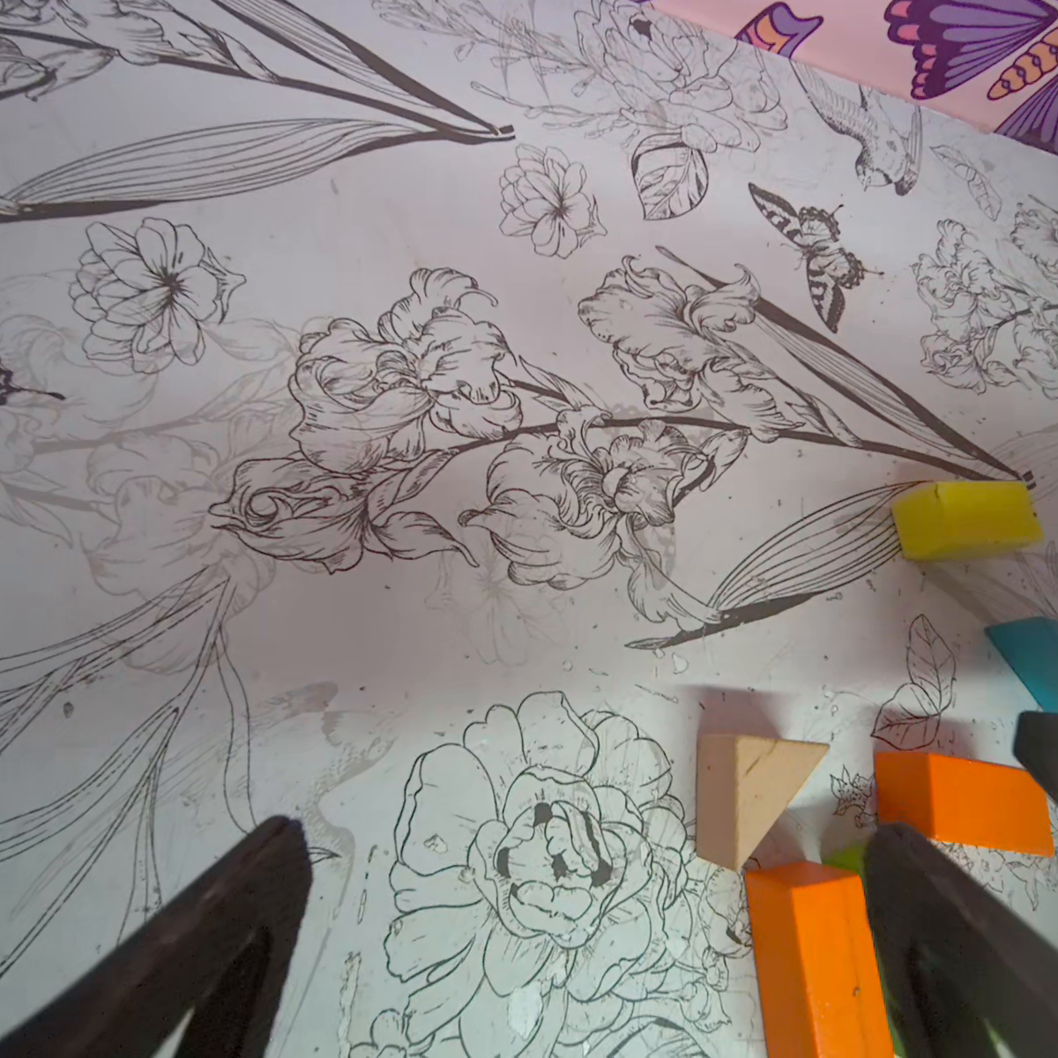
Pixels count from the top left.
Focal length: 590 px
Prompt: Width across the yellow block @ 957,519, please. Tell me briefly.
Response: The breadth of the yellow block @ 957,519 is about 34 mm.

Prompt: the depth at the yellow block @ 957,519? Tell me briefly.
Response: Looking through the camera, the yellow block @ 957,519 is about 277 mm away.

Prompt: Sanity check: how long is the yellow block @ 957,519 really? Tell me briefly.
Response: The longest measurement of the yellow block @ 957,519 is around 67 mm.

